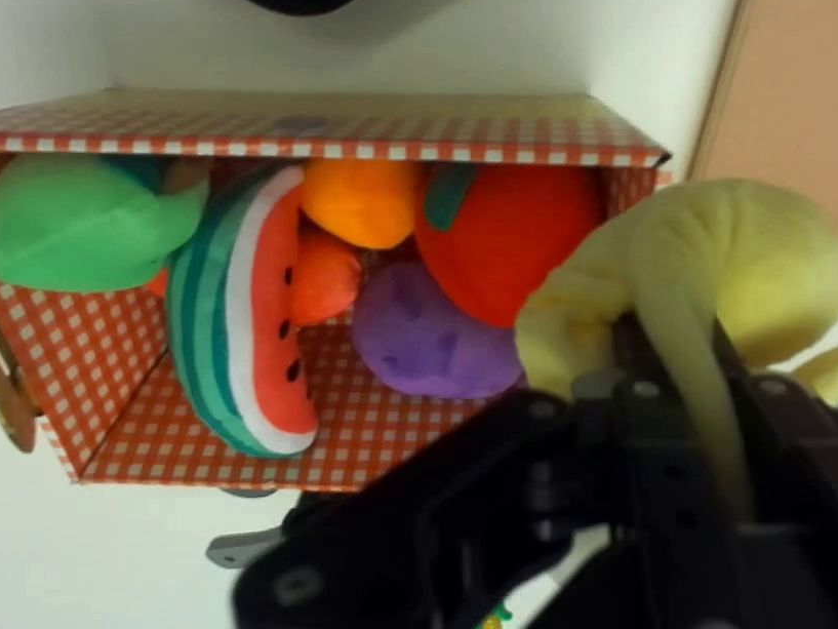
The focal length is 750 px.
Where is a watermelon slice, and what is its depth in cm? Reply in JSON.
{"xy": [235, 353], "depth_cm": 29.8}
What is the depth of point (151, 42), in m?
0.333
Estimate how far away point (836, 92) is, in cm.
31.9
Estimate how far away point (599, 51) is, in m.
0.328
